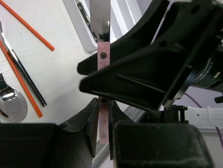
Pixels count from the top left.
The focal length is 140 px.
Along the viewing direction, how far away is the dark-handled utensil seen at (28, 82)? 24.8cm
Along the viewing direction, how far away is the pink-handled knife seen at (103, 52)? 12.7cm
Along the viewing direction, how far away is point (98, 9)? 11.1cm
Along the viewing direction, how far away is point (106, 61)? 13.0cm
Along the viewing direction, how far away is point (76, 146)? 5.6cm
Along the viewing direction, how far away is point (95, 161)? 33.4cm
